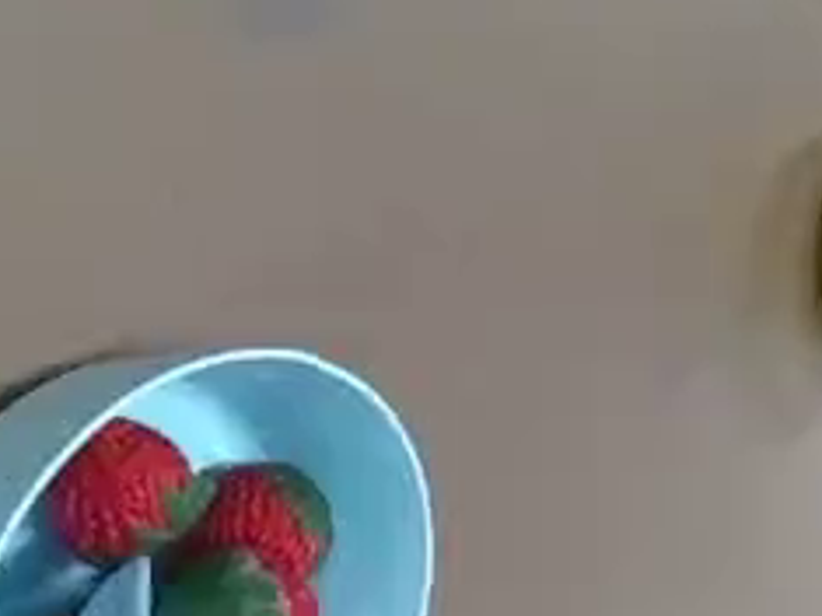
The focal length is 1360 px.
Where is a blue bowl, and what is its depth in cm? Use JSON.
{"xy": [369, 495], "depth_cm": 31.0}
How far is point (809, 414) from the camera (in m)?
0.54
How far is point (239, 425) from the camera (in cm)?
30.7
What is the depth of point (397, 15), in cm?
33.7
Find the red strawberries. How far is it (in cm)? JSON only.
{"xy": [124, 488], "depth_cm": 27.0}
